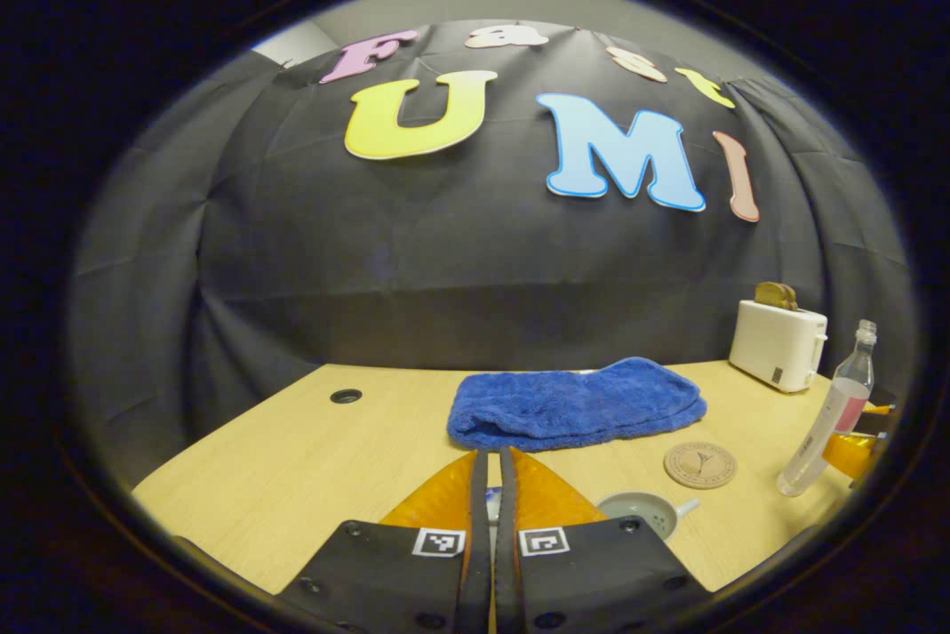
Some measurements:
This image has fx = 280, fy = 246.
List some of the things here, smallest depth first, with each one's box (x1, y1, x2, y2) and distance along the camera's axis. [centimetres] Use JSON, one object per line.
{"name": "round wooden coaster", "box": [664, 442, 737, 489], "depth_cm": 23.1}
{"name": "blue towel", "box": [447, 357, 707, 452], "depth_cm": 37.8}
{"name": "blue letter M", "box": [537, 93, 705, 211], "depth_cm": 47.2}

